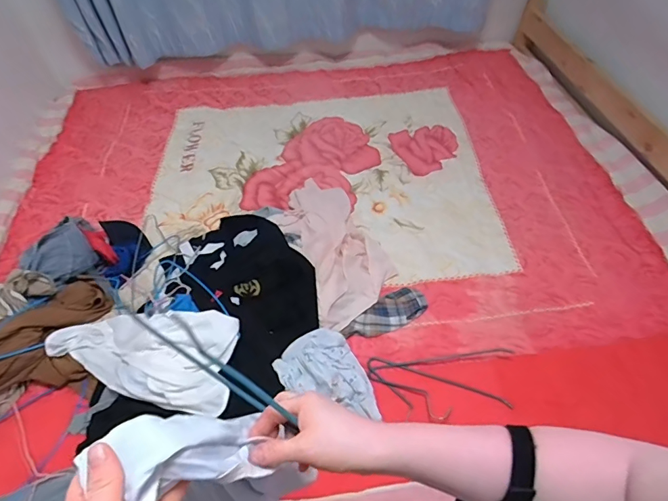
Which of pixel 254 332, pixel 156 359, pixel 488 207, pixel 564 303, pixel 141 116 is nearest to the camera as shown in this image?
pixel 156 359

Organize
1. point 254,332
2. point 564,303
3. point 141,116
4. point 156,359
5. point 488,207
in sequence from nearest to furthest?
point 156,359
point 254,332
point 564,303
point 488,207
point 141,116

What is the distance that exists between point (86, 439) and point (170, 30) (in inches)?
56.81

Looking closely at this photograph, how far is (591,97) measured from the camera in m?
1.591

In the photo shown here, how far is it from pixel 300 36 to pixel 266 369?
139.1 centimetres

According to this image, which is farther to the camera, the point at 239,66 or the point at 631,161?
the point at 239,66

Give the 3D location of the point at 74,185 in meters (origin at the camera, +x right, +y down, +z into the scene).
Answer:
(-0.877, -0.220, 1.477)

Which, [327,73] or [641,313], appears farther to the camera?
[327,73]

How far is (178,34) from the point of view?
1.684m

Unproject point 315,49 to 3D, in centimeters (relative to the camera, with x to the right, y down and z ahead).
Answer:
(-8.0, -84.5, 184.3)

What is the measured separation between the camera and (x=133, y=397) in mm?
934

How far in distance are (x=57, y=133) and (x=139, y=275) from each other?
2.579ft

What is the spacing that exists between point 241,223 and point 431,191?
24.91 inches

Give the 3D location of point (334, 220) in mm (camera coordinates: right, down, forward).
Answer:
(2, -87, 1260)

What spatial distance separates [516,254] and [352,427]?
1053 mm

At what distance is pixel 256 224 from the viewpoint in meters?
1.278

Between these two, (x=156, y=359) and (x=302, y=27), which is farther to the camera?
(x=302, y=27)

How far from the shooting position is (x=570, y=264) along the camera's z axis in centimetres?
124.8

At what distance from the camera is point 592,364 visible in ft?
3.422

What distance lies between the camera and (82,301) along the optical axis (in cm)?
111.8

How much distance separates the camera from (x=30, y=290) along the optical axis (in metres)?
1.068

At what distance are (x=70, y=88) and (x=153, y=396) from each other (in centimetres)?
147.0

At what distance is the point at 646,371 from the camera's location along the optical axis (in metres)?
1.046
